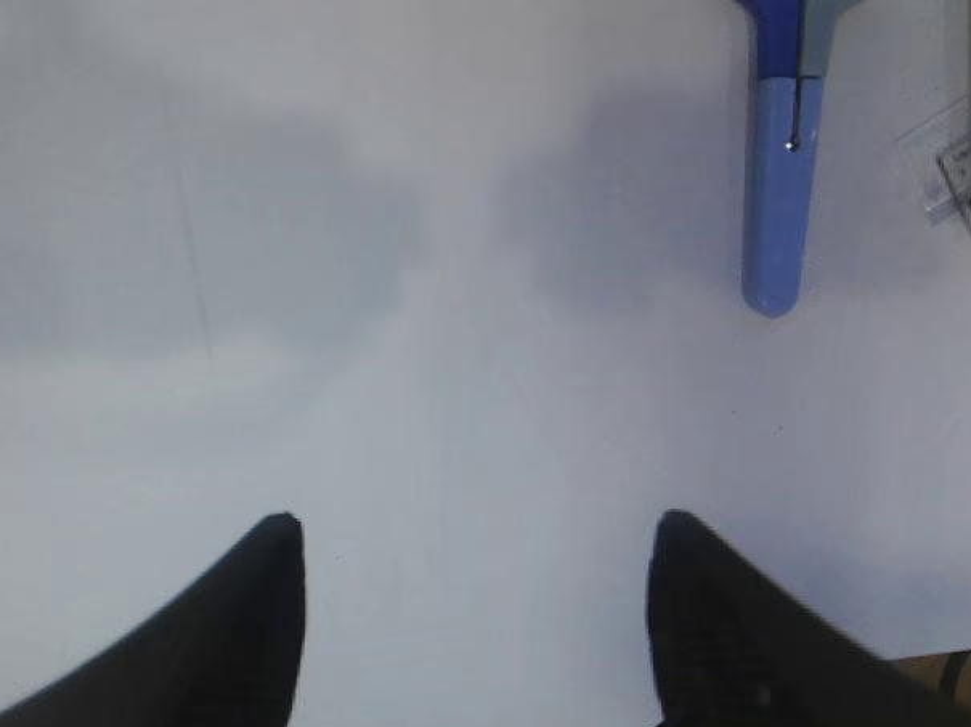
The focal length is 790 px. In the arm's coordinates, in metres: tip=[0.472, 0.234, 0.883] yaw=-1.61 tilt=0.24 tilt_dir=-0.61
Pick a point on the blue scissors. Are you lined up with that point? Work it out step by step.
Blue scissors: pixel (792, 28)
Going straight down, the gripper lands at: (422, 398)
Offset right in the image ≈ 0.104 m
Offset up in the image ≈ 0.106 m
Image right, in the arm's axes = (cos(yaw), sin(yaw)) = (cos(-1.61), sin(-1.61)) = (-0.039, -0.999)
Image up, in the arm's axes = (-sin(yaw), cos(yaw)) = (0.999, -0.039)
Move = offset right * image right + offset up * image up = 0.104 * (-0.039, -0.999) + 0.106 * (0.999, -0.039) = (0.102, -0.108) m
Target = tip + move = (0.472, 0.234) + (0.102, -0.108) = (0.574, 0.126) m
Distance to move = sqrt(0.102^2 + (-0.108)^2) = 0.149 m
Lined up (within 0.02 m)? 0.149 >= 0.02, so no
